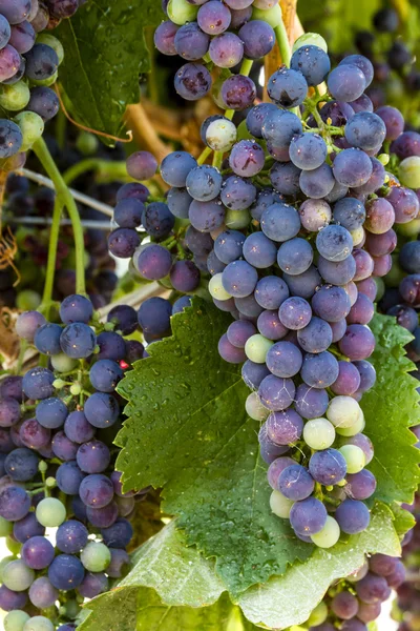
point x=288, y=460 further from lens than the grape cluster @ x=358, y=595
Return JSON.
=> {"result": false}
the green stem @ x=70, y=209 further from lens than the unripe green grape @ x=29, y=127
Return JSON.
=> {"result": true}
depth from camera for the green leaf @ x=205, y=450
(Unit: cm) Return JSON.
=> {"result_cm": 47.2}
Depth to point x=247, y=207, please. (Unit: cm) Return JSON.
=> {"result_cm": 42.8}
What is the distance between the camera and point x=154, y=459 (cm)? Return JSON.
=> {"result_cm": 46.7}
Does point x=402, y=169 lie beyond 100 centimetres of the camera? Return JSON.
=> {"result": false}
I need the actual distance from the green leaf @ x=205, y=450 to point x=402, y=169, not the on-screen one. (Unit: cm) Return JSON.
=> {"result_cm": 12.8}
